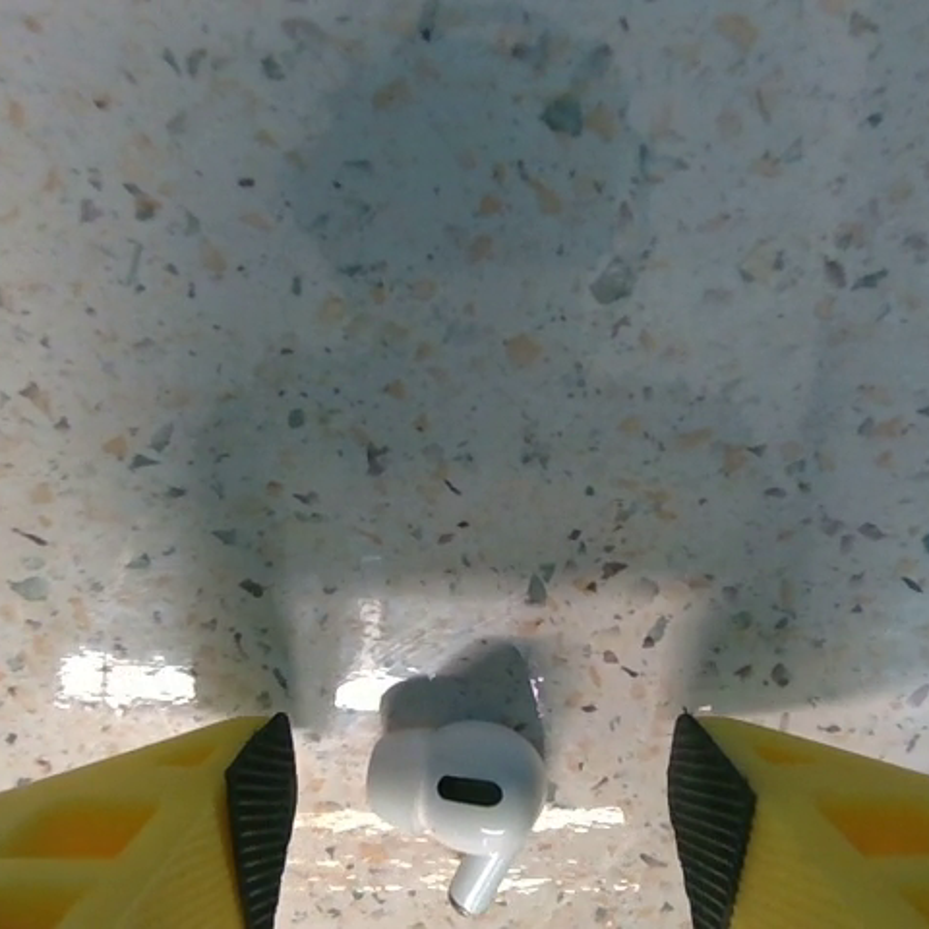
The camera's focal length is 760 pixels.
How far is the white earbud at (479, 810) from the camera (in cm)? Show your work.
Real size: about 1.9 cm
Edge pixels: (413, 730), (515, 854)
Size in pixels = sqrt((515 - 413)^2 + (854 - 730)^2) = 161 px
Depth = focal length * real size / size in pixels = 760 * 1.9 / 161 = 9.0 cm
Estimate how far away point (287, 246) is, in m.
0.078
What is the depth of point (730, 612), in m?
0.094
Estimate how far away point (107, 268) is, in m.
0.079
